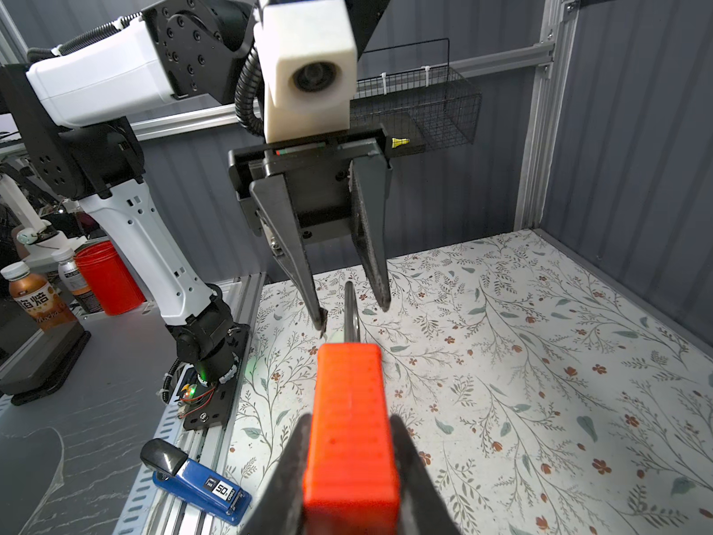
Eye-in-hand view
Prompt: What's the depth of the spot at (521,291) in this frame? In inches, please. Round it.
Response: 24 inches

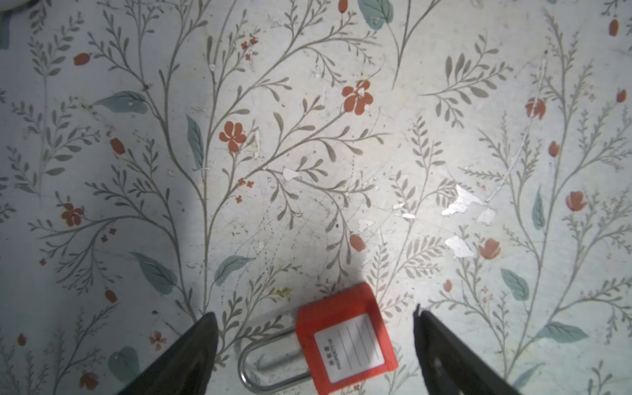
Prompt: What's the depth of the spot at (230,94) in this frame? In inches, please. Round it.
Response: 5 inches

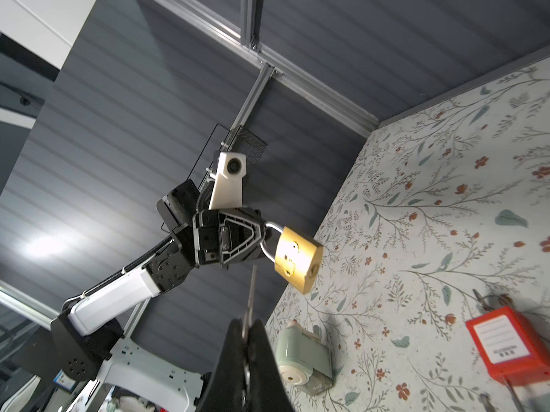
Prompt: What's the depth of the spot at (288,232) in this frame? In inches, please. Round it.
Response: 9 inches

